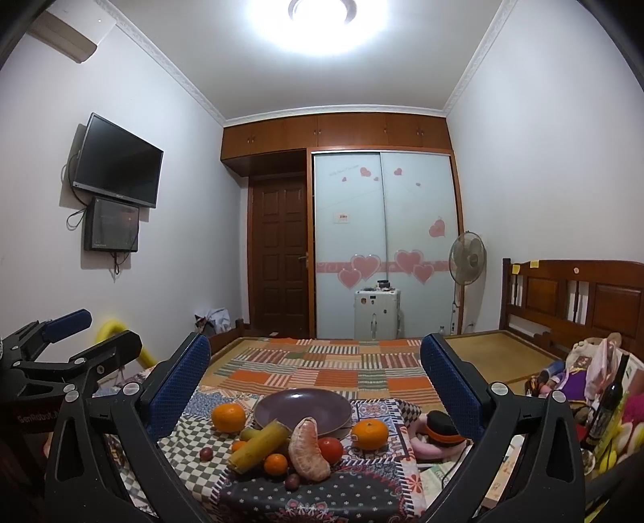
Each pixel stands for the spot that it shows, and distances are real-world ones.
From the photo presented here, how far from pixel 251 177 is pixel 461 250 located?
105.74 inches

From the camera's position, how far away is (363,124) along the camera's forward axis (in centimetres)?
229.2

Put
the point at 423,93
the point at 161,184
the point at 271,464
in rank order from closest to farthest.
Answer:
1. the point at 271,464
2. the point at 161,184
3. the point at 423,93

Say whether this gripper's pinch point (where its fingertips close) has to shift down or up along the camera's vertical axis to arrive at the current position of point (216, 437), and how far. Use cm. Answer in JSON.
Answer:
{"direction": "down", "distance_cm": 27.6}

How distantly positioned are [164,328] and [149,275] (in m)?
0.432

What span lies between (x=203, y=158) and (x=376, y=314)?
2.197 metres

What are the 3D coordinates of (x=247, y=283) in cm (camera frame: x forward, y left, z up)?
(313.6, 86.1, -20.9)

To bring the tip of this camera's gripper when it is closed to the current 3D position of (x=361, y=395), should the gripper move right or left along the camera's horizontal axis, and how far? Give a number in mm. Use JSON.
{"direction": "right", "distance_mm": 177}

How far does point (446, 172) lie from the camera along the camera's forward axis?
219.7cm

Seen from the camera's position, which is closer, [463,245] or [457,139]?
[463,245]

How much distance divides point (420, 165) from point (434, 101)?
2.571 ft

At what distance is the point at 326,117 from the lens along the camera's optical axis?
2343mm

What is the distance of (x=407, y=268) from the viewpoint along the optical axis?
7.447ft

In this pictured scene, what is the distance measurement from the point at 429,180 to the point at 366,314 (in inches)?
58.44

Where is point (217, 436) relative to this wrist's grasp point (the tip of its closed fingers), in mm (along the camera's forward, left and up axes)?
(228, 181, -277)

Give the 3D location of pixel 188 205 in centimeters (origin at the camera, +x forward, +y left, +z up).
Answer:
(198.0, 112.2, 55.3)

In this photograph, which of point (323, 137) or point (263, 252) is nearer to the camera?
point (323, 137)

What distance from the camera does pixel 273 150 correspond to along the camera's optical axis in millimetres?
2422

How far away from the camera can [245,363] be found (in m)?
1.188

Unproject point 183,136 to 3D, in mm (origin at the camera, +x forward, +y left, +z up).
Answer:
(1768, 1159, 1155)

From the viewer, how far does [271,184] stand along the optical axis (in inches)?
122.01

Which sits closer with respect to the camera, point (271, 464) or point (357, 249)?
point (271, 464)

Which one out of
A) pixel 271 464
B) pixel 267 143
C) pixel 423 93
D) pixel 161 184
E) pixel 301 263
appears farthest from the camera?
pixel 301 263

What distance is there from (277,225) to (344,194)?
1.055 meters

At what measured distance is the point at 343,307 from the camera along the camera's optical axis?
7.781ft

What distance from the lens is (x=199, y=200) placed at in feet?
7.072

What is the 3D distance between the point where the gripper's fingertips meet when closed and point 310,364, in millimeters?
1144
